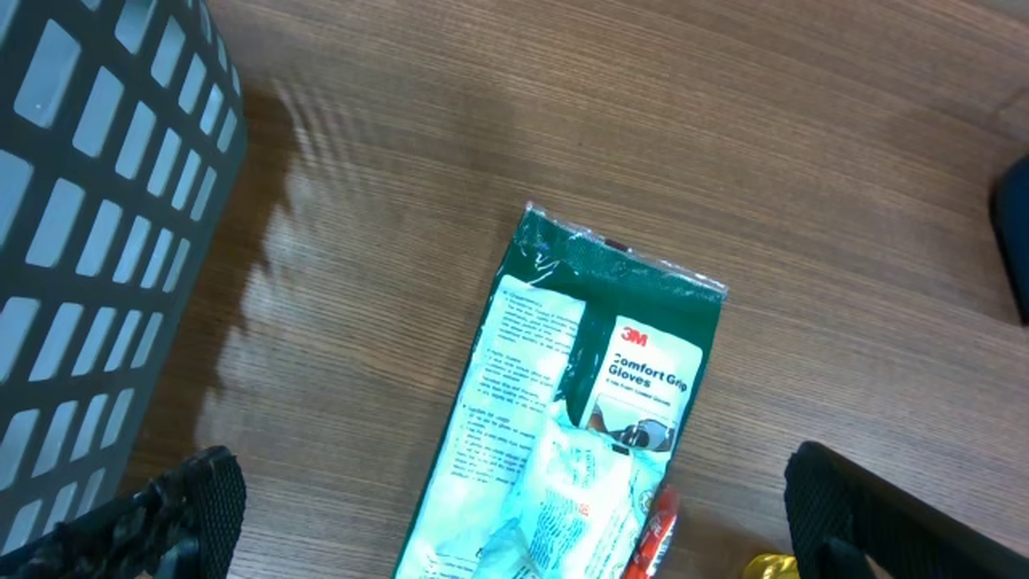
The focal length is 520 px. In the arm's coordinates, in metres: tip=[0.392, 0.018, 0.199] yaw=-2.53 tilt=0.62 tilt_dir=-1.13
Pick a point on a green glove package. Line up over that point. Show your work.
Green glove package: at (590, 351)
Going straight down, the gripper lands at: (470, 403)
Offset right in the picture: about 0.068 m
Offset up in the picture: about 0.029 m
Picture right, in the arm's axes = (cos(yaw), sin(yaw)) = (cos(-2.53), sin(-2.53)) = (-0.819, -0.574)
Picture up, in the arm's axes = (-sin(yaw), cos(yaw)) = (0.574, -0.819)
Move = offset right * picture right + offset up * picture up = 0.068 * (-0.819, -0.574) + 0.029 * (0.574, -0.819) = (-0.039, -0.063) m
New position = tip + move = (0.392, 0.018) + (-0.039, -0.063) = (0.353, -0.045) m
Distance to move = sqrt((-0.039)^2 + (-0.063)^2) = 0.074 m
Lined up to begin with (within 0.02 m)? 0.074 >= 0.02, so no
